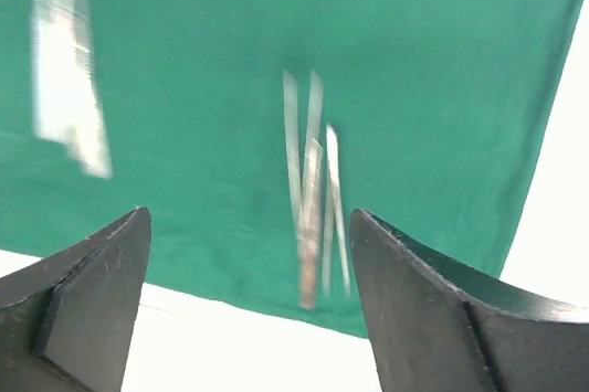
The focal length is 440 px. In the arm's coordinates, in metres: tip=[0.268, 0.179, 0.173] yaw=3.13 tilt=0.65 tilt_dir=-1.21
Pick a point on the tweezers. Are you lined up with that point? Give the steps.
Tweezers: pixel (313, 193)
Going straight down, the gripper lands at: (315, 132)
Error right in the picture ≈ 0.000 m
Error up in the picture ≈ -0.045 m
Picture right, in the arm's axes = (cos(yaw), sin(yaw)) = (cos(3.13), sin(3.13)) = (-1.000, 0.012)
Picture up, in the arm's axes = (-sin(yaw), cos(yaw)) = (-0.012, -1.000)
Move = error right × picture right + error up × picture up = 0.000 × (-1.000, 0.012) + (-0.045) × (-0.012, -1.000) = (0.001, 0.045) m
Goal = tip + move = (0.268, 0.179) + (0.001, 0.045) = (0.269, 0.224) m
Distance to move = √(0.001² + 0.045²) = 0.045 m
Lined up (within 0.02 m)? 0.045 ≥ 0.02, so no
